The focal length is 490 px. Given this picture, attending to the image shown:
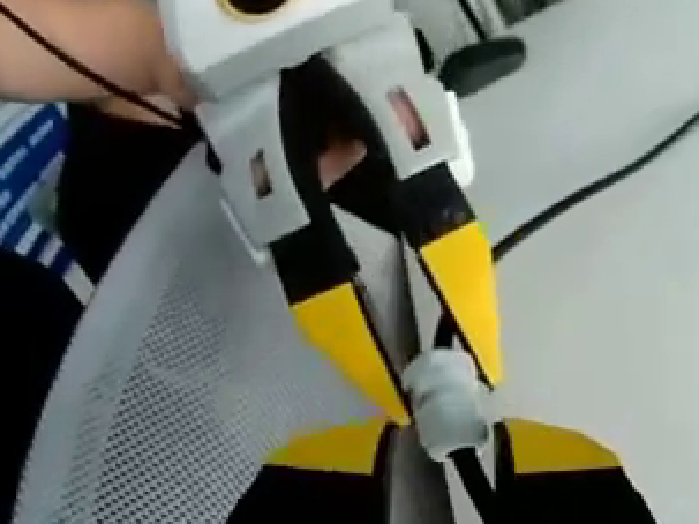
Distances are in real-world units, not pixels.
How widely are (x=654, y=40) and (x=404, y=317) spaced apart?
0.323m

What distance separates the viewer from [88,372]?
0.703 feet

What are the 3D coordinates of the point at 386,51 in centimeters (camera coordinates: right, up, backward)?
(1.2, 7.3, -15.9)

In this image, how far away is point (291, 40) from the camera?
0.148 metres

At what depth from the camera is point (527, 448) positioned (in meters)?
0.093

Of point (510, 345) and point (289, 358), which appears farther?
point (289, 358)

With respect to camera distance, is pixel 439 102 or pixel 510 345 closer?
pixel 439 102

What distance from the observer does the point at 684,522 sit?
0.455ft

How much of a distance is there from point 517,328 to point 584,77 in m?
0.250

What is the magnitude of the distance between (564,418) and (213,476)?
16.6cm

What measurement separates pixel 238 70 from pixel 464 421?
0.129 meters

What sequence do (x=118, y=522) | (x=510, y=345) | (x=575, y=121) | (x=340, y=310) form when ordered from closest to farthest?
(x=340, y=310), (x=118, y=522), (x=510, y=345), (x=575, y=121)

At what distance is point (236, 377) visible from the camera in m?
0.254

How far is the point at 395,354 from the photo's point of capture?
0.303m

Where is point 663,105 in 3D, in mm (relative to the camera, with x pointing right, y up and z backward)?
(225, 108, -286)

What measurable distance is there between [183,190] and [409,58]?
0.619ft

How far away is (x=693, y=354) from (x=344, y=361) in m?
0.160

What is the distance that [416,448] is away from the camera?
0.253 meters

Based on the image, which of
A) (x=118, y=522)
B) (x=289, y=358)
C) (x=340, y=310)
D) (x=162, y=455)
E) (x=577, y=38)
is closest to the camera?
(x=340, y=310)

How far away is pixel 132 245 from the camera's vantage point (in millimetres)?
260

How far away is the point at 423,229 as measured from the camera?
0.143 metres

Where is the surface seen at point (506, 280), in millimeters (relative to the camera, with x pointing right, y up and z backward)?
(93, -12, -280)

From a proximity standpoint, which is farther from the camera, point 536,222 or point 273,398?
point 536,222
